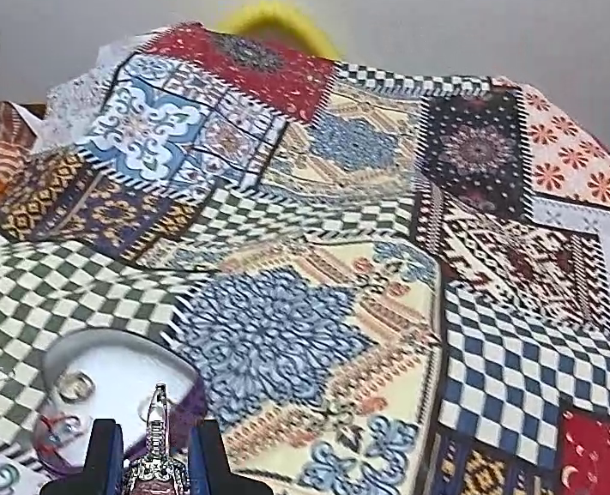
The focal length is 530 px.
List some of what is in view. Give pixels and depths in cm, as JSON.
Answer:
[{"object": "pink stone", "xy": [155, 482], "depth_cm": 11.0}, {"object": "white heart-shaped tray", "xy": [76, 352], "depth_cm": 30.2}]

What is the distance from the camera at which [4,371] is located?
305mm

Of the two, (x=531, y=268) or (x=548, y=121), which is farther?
(x=548, y=121)

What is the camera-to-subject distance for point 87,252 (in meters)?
0.415

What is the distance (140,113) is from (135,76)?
0.203 feet

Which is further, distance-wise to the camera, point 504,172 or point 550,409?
point 504,172

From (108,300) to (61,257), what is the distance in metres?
0.072

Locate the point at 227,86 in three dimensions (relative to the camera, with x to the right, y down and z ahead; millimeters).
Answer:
(-89, -204, 647)

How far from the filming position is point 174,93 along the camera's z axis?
0.598m

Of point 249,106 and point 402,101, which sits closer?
point 249,106

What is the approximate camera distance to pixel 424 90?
0.756 m

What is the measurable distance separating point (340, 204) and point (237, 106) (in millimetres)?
202

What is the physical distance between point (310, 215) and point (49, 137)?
342 mm

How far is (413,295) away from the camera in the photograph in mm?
350

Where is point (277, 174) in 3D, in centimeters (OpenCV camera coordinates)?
(-2.8, -7.9, 57.9)

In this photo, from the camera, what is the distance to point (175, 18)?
137.5cm

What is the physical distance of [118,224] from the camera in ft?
1.550

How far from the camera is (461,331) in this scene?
0.328 m
